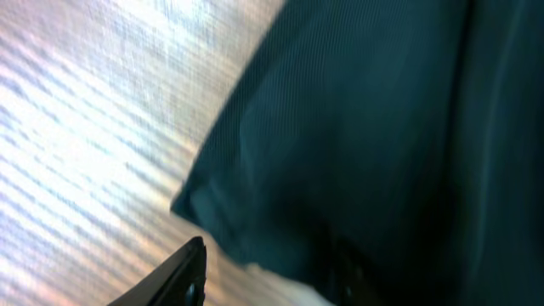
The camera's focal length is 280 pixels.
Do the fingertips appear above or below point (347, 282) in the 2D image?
The fingertips appear above point (347, 282) in the 2D image.
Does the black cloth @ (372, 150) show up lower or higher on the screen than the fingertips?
The black cloth @ (372, 150) is higher in the image.
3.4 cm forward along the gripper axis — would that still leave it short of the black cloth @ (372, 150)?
No
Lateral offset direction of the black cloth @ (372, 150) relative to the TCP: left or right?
With respect to the fingers, the black cloth @ (372, 150) is located on the right.
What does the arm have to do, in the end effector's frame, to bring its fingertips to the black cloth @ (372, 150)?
In the end effector's frame, the offset from the fingertips to the black cloth @ (372, 150) is 3.8 cm right, 2.9 cm up and 2.1 cm forward.
